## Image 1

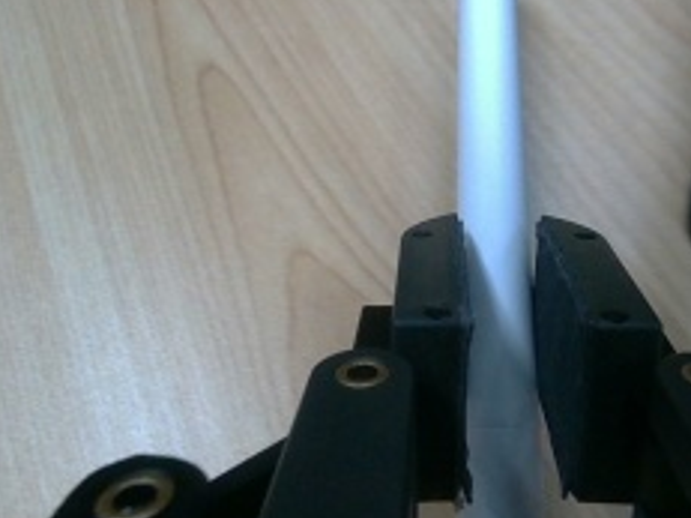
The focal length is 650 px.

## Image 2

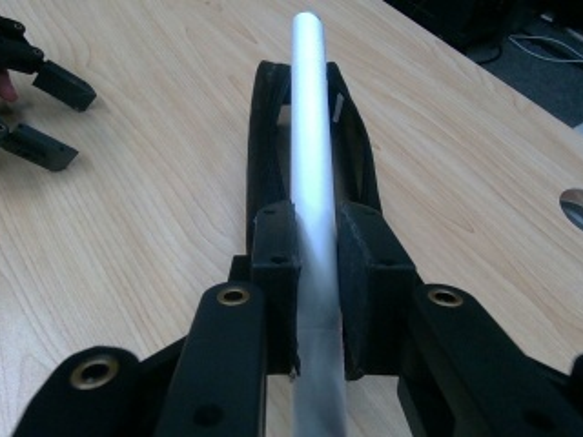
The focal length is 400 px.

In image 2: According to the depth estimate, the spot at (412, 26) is 46 cm from the camera.
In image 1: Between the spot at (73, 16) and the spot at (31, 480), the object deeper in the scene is the spot at (73, 16).
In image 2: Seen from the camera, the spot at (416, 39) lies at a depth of 45 cm.
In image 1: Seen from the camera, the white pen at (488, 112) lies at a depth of 12 cm.
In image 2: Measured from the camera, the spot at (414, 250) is 28 cm away.
